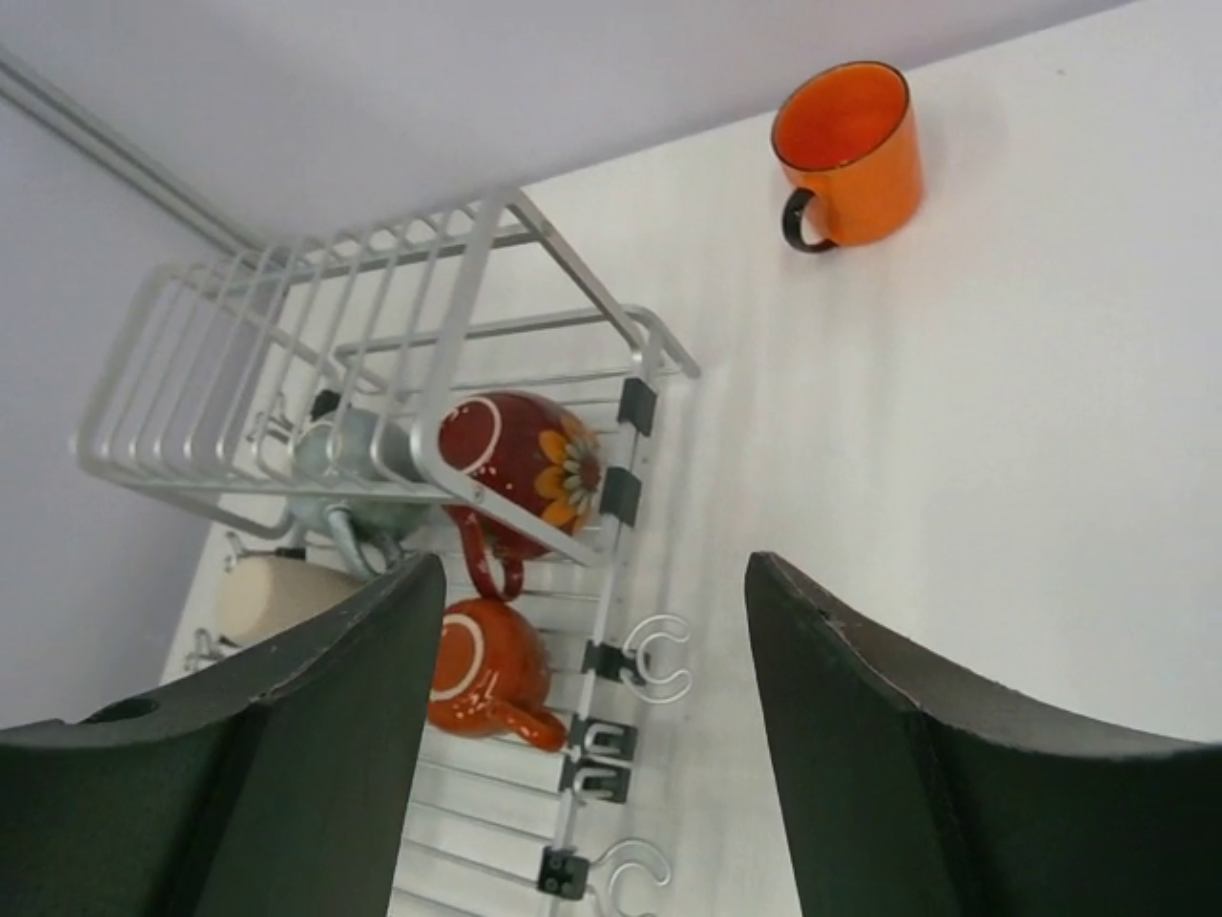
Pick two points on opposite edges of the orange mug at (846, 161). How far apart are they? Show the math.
True span ~ 11.5 cm
Opposite edges: (835, 66), (857, 243)
Apparent span = sqrt((857 - 835)**2 + (243 - 66)**2) = 178 px
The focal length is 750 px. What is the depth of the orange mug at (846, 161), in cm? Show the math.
Distance = focal length * true span / apparent span = 750 * 11.5 / 178 = 48.5 cm
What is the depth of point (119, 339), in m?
0.480
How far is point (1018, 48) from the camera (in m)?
0.535
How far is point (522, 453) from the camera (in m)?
0.456
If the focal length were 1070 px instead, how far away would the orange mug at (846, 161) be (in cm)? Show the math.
Distance = focal length * true span / apparent span = 1070 * 11.5 / 178 = 69.1 cm
